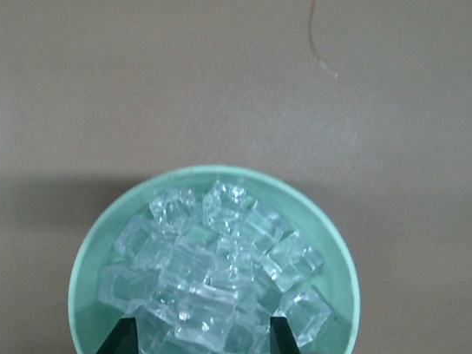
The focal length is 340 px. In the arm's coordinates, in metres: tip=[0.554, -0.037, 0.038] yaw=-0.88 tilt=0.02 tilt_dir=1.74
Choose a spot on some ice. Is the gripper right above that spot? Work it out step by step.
Ice: at (215, 278)
Spot straight below the gripper: (204, 318)
Gap right in the picture: about 0.006 m
Gap up in the picture: about 0.021 m
Picture right, in the arm's axes = (cos(yaw), sin(yaw)) = (cos(-0.88), sin(-0.88)) = (0.637, -0.771)
Picture up, in the arm's axes = (-sin(yaw), cos(yaw)) = (0.771, 0.637)
Move = gap right * picture right + gap up * picture up = 0.006 * (0.637, -0.771) + 0.021 * (0.771, 0.637) = (0.020, 0.009) m
New position = tip + move = (0.554, -0.037) + (0.020, 0.009) = (0.574, -0.028) m
Length of the move = sqrt(0.020^2 + 0.009^2) = 0.022 m
Lined up (within 0.02 m)? 0.022 >= 0.02, so no
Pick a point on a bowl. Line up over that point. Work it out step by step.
Bowl: at (84, 270)
Spot straight below the gripper: (204, 318)
Gap right in the picture: about -0.056 m
Gap up in the picture: about 0.032 m
Picture right, in the arm's axes = (cos(yaw), sin(yaw)) = (cos(-0.88), sin(-0.88)) = (0.637, -0.771)
Picture up, in the arm's axes = (-sin(yaw), cos(yaw)) = (0.771, 0.637)
Move = gap right * picture right + gap up * picture up = -0.056 * (0.637, -0.771) + 0.032 * (0.771, 0.637) = (-0.011, 0.064) m
New position = tip + move = (0.554, -0.037) + (-0.011, 0.064) = (0.543, 0.027) m
Length of the move = sqrt((-0.011)^2 + 0.064^2) = 0.065 m
Lined up before the move (within 0.02 m)? 0.065 >= 0.02, so no
